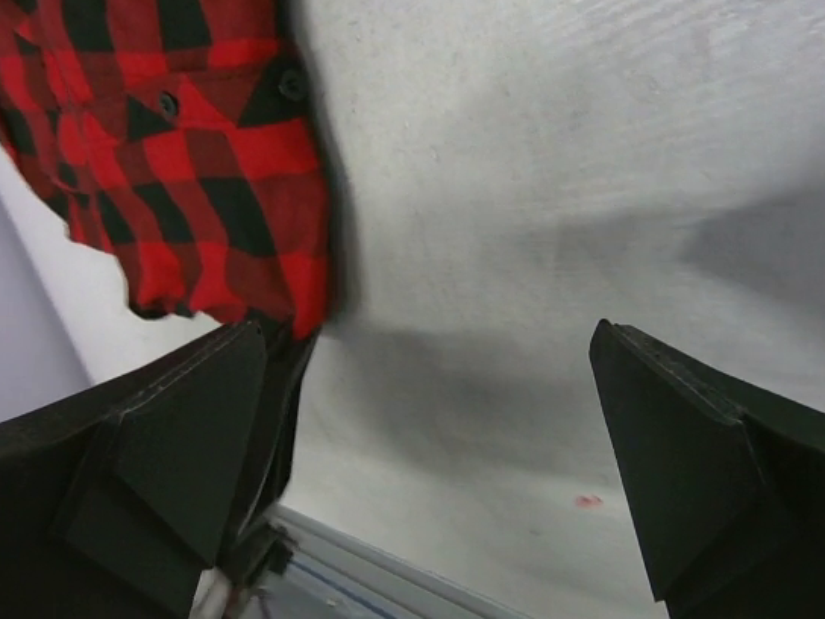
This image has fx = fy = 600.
the flannel left-right relation to gripper: Left
end effector approach offset of the flannel: 17 cm
